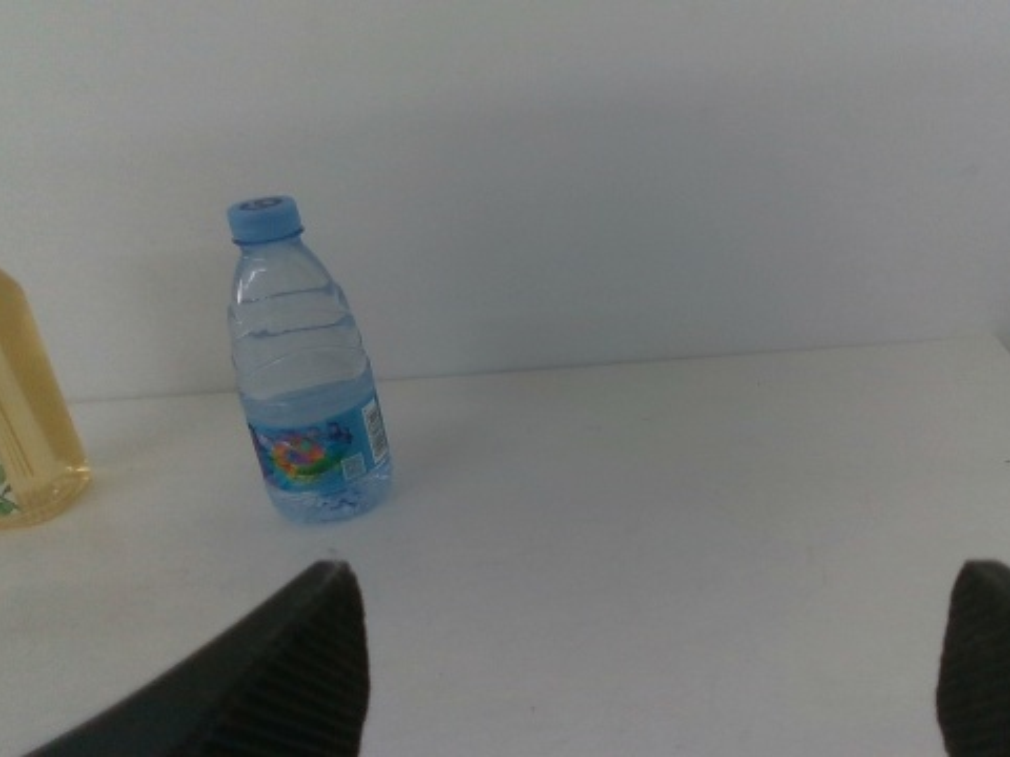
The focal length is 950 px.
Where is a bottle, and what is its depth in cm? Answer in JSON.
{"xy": [301, 364], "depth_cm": 47.5}
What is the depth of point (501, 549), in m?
0.467
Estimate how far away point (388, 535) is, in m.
0.490
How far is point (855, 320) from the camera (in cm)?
64.2
